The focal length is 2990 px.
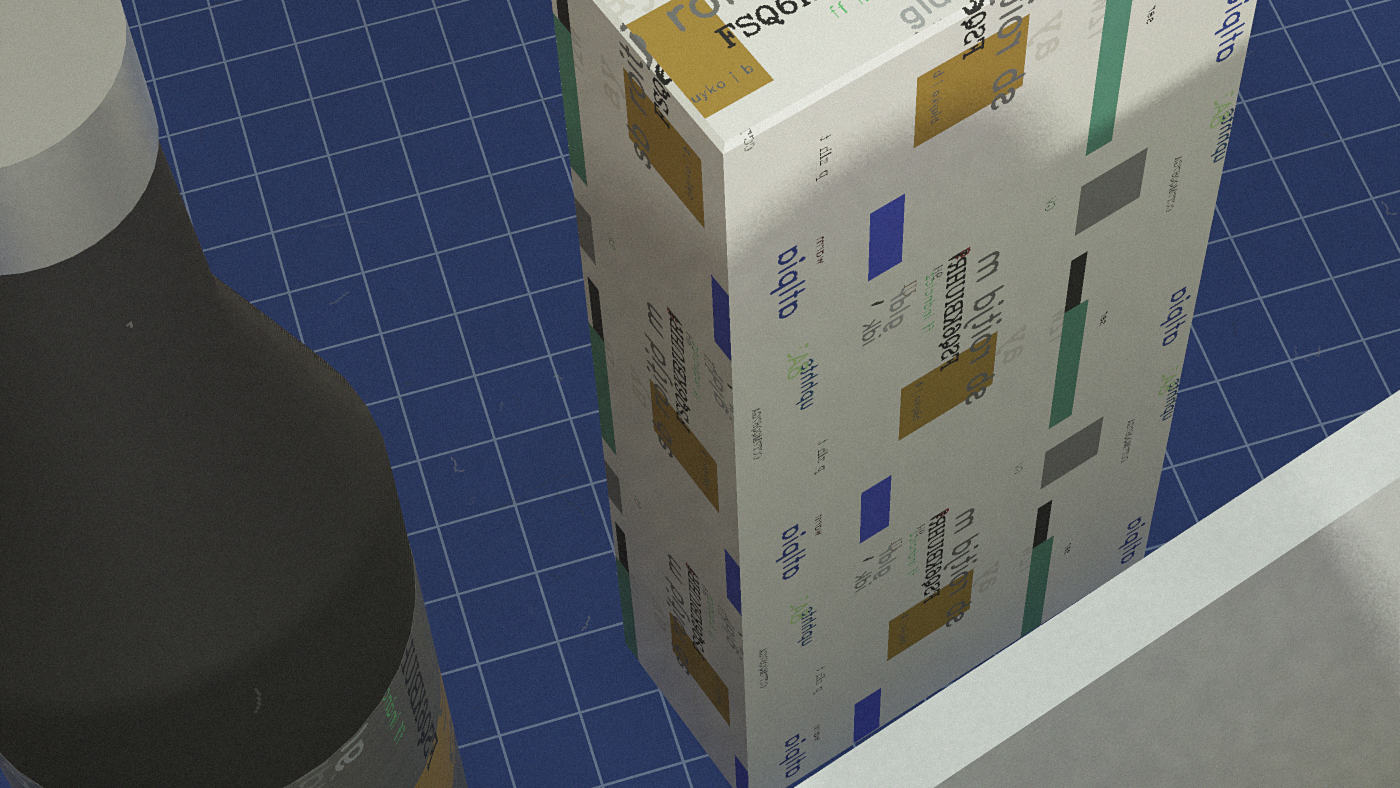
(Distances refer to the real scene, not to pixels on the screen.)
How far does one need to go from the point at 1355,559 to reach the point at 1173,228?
9.2cm

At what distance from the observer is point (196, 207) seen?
56.1 cm

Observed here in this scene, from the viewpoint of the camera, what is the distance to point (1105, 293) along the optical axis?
0.425 metres

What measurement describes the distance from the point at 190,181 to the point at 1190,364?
18.9 cm

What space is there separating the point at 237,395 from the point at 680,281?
2.57 inches

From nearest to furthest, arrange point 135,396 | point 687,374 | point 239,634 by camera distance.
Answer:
point 135,396
point 239,634
point 687,374

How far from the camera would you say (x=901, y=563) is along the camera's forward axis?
0.454 meters

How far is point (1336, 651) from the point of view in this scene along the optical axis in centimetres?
36.5

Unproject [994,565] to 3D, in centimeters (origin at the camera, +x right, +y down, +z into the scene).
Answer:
(4.7, 2.7, 47.7)

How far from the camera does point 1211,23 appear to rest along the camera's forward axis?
0.383m

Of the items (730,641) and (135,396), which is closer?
(135,396)

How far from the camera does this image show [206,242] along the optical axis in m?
0.557

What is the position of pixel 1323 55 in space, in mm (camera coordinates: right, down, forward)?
(119, -65, 572)

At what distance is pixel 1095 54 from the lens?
37.1 cm

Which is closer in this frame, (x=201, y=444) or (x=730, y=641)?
(x=201, y=444)

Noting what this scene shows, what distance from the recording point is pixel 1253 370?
0.535 m

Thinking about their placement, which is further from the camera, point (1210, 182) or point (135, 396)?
point (1210, 182)

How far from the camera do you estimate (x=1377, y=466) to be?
1.082ft

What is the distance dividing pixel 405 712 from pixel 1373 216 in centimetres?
24.1

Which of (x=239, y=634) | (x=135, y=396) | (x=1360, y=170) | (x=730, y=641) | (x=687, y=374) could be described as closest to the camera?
(x=135, y=396)

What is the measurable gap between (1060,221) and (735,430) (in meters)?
0.053

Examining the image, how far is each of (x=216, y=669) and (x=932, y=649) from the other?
169 millimetres

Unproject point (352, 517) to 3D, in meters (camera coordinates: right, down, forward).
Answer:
(-0.041, 0.015, 0.357)
